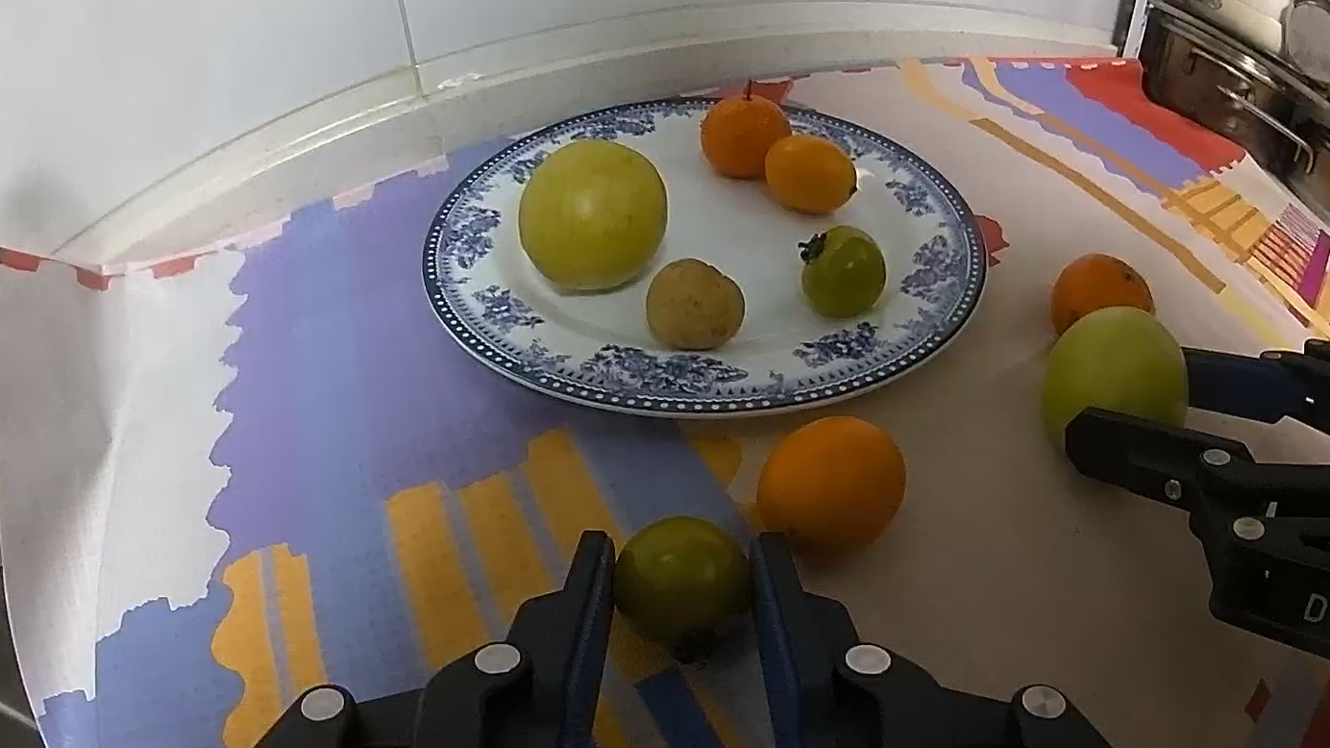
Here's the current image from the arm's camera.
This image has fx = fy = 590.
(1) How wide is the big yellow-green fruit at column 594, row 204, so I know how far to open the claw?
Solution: That'd be about 0.05 m.
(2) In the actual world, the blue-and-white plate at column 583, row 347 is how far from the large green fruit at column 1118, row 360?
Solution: About 0.15 m, straight-line.
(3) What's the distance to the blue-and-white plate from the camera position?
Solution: I'd estimate 0.17 m.
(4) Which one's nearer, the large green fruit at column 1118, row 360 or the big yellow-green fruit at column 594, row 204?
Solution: Pretty sure it's the large green fruit.
